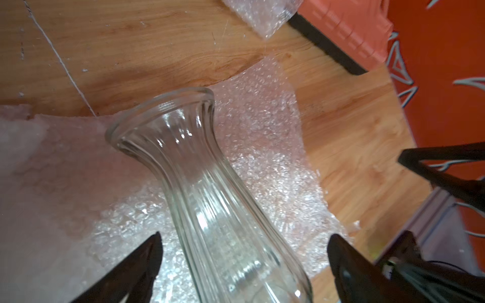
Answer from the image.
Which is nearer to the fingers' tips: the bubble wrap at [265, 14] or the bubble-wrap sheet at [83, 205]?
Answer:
the bubble-wrap sheet
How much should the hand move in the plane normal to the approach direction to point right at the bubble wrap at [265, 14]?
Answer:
0.026 m right and 0.132 m up
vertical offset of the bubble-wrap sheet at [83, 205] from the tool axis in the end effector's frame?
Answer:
0.034 m down
